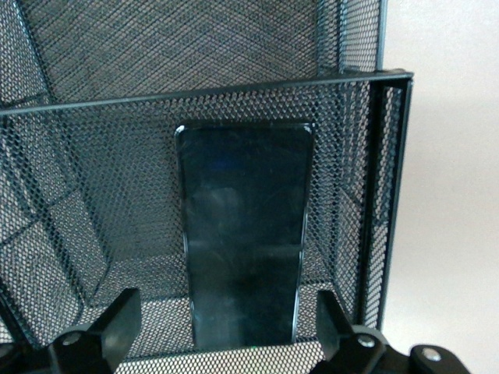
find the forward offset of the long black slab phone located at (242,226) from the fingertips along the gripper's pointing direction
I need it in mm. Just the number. 11
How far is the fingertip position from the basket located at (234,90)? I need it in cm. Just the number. 10.7
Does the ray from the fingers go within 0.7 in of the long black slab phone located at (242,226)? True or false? false
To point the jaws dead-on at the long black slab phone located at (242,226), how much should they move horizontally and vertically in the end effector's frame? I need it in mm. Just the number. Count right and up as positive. [6, 37]
